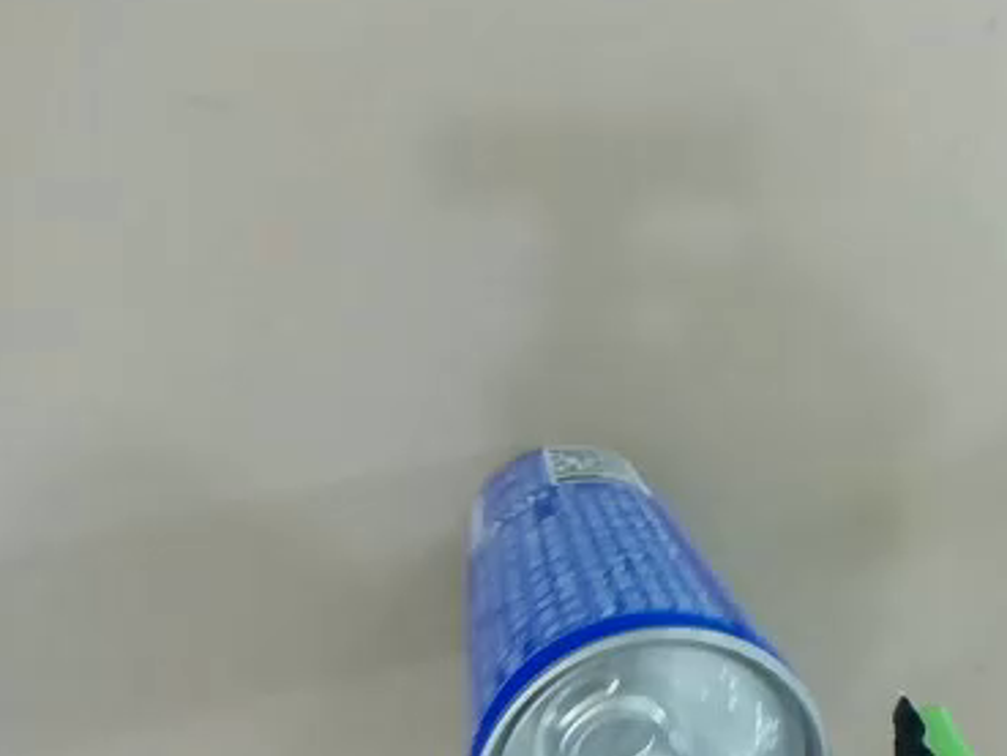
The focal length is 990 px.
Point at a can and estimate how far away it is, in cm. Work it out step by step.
Position in the image: (650, 749)
Endpoints: (474, 701), (807, 694)
Size in the image = sqrt((807 - 474)^2 + (701 - 694)^2) = 333 px
Actual size: about 4.8 cm
Distance = focal length * actual size / size in the image = 990 * 4.8 / 333 = 14.3 cm
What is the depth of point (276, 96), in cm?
22.2
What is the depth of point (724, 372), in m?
0.259
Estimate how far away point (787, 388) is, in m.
0.263
